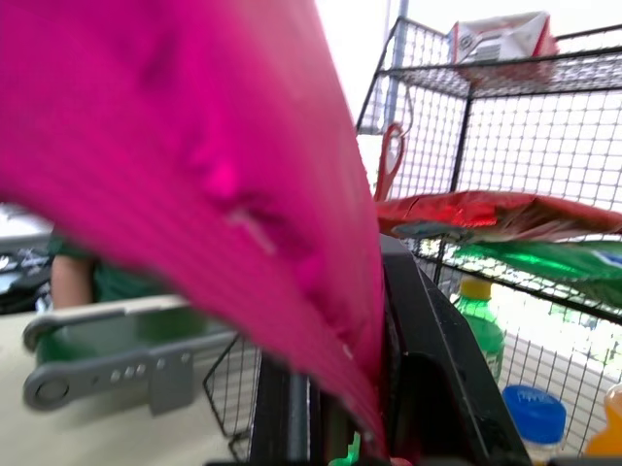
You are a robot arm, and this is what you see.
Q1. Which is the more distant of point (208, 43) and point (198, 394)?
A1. point (198, 394)

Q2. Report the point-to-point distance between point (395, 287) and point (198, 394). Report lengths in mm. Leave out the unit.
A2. 394

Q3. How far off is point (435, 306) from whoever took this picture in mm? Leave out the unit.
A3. 67

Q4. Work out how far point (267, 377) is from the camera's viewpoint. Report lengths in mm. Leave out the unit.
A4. 65

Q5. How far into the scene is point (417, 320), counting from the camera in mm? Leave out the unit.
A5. 63

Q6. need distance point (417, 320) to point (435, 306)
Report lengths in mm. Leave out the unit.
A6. 6

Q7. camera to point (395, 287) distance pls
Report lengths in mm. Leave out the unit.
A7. 69

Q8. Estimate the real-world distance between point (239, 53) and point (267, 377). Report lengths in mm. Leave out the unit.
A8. 51

